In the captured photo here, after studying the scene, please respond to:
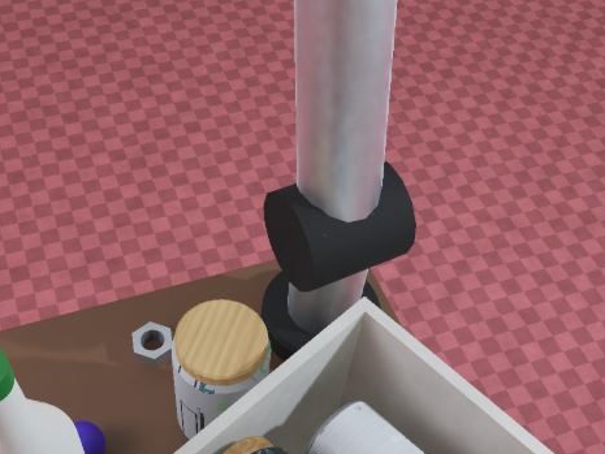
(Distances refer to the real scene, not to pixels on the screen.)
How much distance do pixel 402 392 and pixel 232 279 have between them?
265 millimetres

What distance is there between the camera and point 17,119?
1996mm

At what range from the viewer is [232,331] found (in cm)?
64.1

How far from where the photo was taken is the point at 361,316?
63.3 centimetres

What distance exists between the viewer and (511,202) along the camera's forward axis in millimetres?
1956

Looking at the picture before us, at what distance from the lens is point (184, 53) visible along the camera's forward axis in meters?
2.213

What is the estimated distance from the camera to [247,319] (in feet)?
2.132

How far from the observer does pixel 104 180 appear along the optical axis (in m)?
1.889

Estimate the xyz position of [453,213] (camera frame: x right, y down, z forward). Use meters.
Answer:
(0.365, -0.030, 1.915)

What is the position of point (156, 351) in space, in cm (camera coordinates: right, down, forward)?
(-14.4, 12.4, 76.0)

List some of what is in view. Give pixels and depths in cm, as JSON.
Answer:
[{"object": "jar", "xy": [216, 360], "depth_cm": 62.2}]

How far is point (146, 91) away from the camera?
6.894 feet
